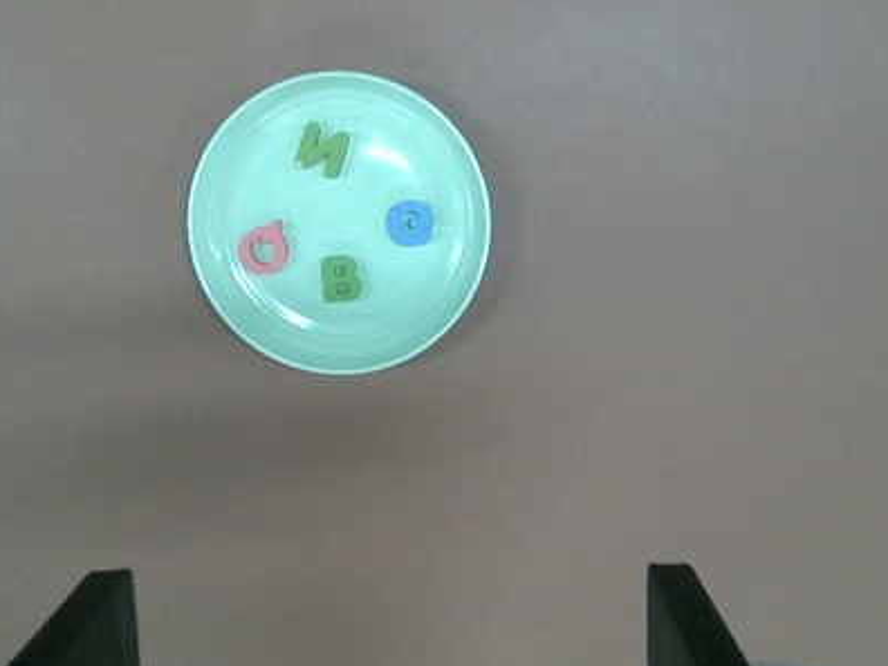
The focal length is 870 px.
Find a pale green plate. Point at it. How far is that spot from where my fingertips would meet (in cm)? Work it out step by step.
Where the fingertips would meet: pixel (392, 581), depth ~ 16.4 cm
Pale green plate: pixel (337, 218), depth ~ 58.8 cm
Ahead = object depth - fingertip depth = 58.8 - 16.4 = 42.4 cm
Right of the fingertips ~ -6.5 cm
Down from the fingertips ~ -9.2 cm
Distance = sqrt(ahead**2 + right**2 + down**2) = sqrt(42.4**2 + (-6.5)**2 + (-9.2)**2) = 43.9 cm
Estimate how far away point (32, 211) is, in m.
0.595
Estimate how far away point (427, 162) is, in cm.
58.2
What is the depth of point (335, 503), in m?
0.619
